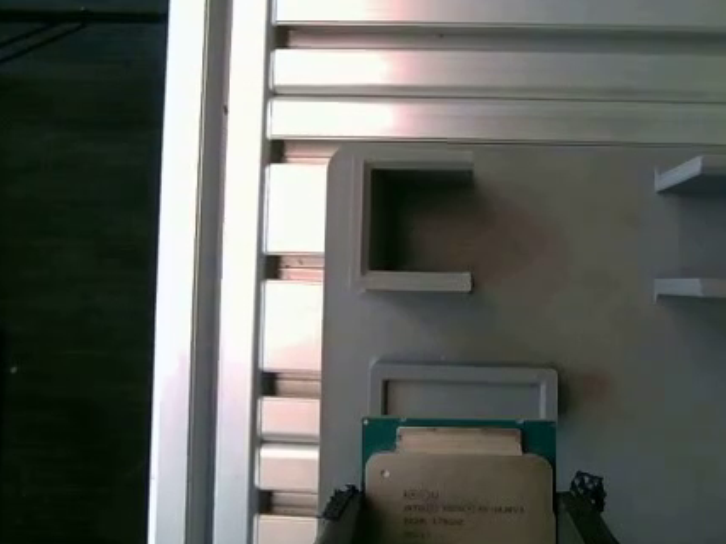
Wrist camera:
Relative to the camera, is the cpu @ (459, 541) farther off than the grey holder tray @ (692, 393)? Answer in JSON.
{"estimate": false}
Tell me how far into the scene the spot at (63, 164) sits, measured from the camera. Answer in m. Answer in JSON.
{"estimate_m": 1.125}
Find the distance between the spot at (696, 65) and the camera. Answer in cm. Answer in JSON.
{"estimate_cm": 21.4}
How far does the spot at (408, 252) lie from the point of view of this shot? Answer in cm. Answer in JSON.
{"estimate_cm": 22.1}
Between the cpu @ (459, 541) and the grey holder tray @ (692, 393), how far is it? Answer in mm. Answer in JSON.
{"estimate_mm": 103}
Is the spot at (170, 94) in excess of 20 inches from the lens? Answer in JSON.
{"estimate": false}
